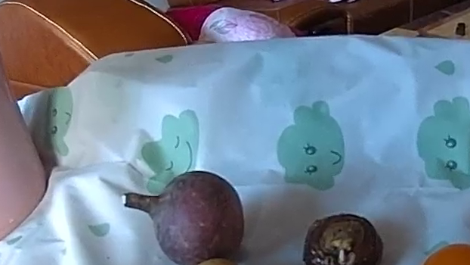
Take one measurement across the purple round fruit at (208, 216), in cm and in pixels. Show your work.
True size: about 4.4 cm
Opposite edges: (156, 236), (241, 204)
Apparent size = sqrt((241 - 156)^2 + (236 - 204)^2) = 91 px
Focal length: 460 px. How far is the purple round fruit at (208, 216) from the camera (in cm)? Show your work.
Distance from the camera = focal length * true size / apparent size = 460 * 4.4 / 91 = 22.2 cm
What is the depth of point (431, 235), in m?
0.24
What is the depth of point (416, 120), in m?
0.30
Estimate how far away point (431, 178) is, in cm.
28.4
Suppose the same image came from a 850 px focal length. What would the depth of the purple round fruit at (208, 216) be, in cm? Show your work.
Distance from the camera = focal length * true size / apparent size = 850 * 4.4 / 91 = 41.1 cm
